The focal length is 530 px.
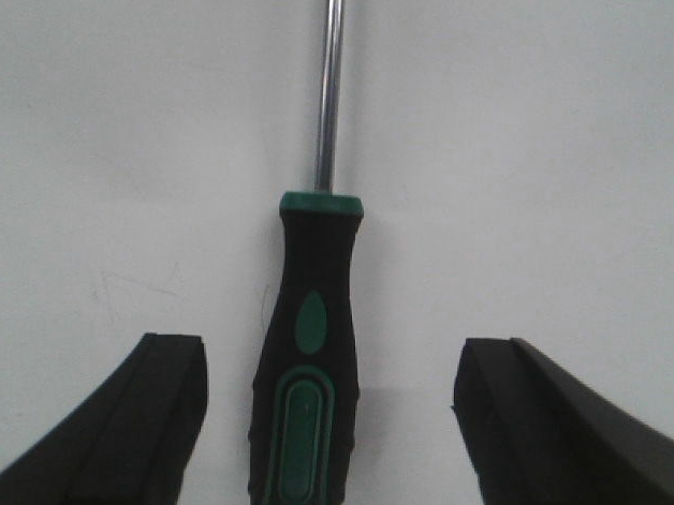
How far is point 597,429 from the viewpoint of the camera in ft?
0.253

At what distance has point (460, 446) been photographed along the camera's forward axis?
0.579ft

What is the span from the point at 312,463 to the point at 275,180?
3.44 inches

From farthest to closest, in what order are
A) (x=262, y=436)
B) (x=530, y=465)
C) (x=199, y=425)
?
(x=262, y=436)
(x=199, y=425)
(x=530, y=465)

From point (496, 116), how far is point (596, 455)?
4.60 inches

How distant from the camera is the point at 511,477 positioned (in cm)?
8.4

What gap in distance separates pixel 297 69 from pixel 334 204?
0.046 meters

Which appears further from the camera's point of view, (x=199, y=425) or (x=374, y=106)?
(x=374, y=106)

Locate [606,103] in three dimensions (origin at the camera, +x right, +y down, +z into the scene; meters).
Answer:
(0.087, -0.048, 0.171)

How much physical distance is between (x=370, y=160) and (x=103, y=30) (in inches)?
3.62

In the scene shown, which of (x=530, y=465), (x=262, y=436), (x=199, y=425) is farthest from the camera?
(x=262, y=436)

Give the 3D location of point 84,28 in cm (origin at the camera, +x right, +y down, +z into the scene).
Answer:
(-7.8, -6.9, 16.3)

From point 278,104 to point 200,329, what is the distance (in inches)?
3.03

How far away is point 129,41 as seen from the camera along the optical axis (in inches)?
6.46

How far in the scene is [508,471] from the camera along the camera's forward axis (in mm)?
85

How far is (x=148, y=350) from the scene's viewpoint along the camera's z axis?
103mm

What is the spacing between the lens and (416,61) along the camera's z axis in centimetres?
16.5

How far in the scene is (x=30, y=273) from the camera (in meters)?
0.171

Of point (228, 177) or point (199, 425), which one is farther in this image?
point (228, 177)

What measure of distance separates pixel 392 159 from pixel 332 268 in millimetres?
41

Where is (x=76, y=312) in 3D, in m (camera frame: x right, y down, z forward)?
(-0.083, 0.019, 0.172)

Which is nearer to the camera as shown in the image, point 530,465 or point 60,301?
point 530,465

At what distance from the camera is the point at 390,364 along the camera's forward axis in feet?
0.576
